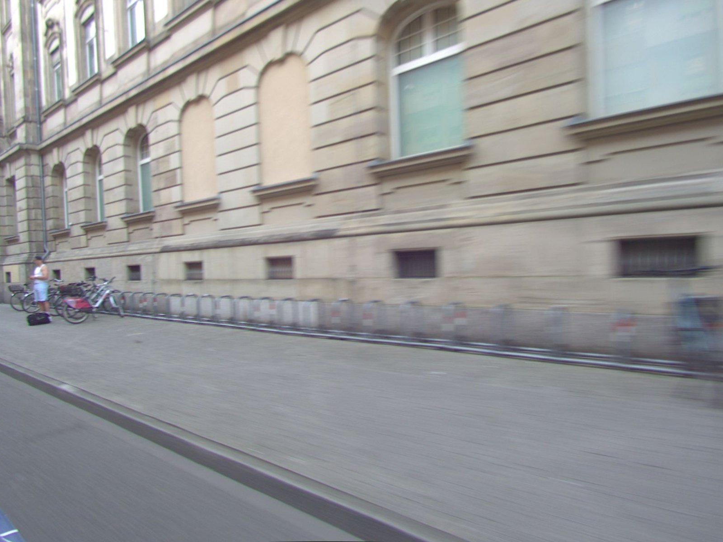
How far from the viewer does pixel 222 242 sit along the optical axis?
434 inches

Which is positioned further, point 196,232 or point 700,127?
point 196,232

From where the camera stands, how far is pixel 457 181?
24.8ft

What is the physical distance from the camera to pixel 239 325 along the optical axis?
1015 centimetres

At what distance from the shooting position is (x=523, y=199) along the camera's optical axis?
684 centimetres

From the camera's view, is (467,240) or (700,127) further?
(467,240)

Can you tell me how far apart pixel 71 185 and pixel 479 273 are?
55.5 feet

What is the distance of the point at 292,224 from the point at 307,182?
3.22 feet

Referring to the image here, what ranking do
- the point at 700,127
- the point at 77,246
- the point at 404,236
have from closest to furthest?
the point at 700,127 < the point at 404,236 < the point at 77,246

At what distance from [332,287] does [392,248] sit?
1.51m

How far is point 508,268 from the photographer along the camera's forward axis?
676 centimetres

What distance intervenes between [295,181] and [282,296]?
2417 mm

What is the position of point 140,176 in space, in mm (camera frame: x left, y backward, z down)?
(7407, -14636, -3075)

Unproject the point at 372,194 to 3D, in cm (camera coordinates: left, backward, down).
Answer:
(-19, -848, -138)

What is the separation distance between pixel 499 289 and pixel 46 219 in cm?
2005

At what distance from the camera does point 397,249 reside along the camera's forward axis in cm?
789

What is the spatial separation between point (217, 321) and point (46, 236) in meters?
14.2

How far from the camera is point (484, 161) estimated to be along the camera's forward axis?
286 inches

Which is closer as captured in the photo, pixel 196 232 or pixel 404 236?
pixel 404 236

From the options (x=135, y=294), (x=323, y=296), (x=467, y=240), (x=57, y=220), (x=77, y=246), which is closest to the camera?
(x=467, y=240)

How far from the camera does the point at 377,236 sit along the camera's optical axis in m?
8.12

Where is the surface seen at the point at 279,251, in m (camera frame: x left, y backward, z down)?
(1.77, -9.64, -0.41)

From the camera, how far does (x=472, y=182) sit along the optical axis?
730 cm
